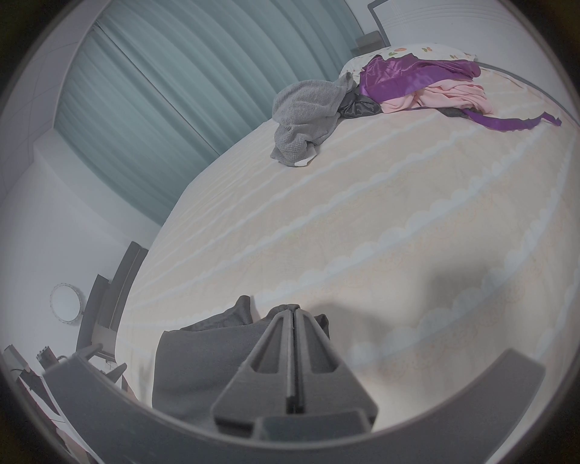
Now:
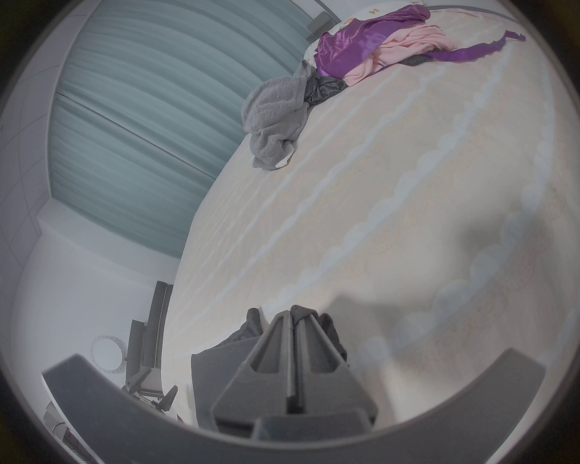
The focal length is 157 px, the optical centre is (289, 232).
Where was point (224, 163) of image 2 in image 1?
[232, 143]
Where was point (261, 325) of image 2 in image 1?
[250, 313]
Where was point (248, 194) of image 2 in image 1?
[257, 181]
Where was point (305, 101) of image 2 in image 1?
[338, 111]
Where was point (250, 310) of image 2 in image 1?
[241, 297]
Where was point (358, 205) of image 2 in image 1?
[372, 225]
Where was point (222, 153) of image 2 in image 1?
[233, 132]
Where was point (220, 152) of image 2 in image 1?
[232, 131]
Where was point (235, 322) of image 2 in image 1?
[218, 305]
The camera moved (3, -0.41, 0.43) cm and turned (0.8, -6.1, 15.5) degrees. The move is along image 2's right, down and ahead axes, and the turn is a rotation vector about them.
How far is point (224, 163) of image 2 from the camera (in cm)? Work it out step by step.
Same point in image 1: (232, 143)
Lens distortion: too large to triangulate
Depth: about 139.1 cm
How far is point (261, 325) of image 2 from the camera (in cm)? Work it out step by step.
Same point in image 1: (250, 313)
Lens distortion: too large to triangulate
Depth: about 15.3 cm
